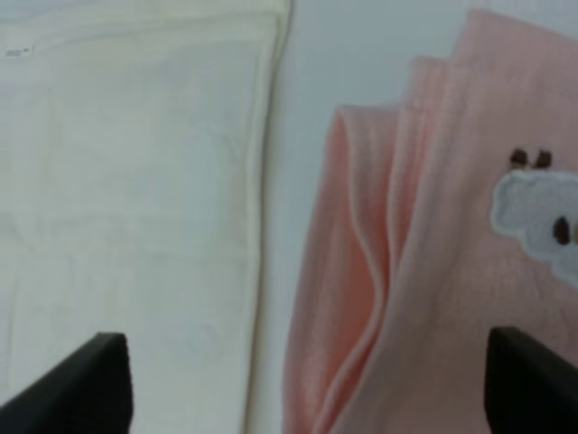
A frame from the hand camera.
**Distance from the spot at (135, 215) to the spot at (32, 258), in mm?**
75 mm.

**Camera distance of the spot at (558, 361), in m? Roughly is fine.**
0.10 m.

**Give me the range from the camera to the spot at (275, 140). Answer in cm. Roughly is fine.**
26 cm.

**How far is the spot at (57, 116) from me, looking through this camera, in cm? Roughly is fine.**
32 cm.

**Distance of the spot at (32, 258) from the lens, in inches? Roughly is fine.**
12 in.

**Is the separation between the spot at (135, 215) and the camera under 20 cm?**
No.

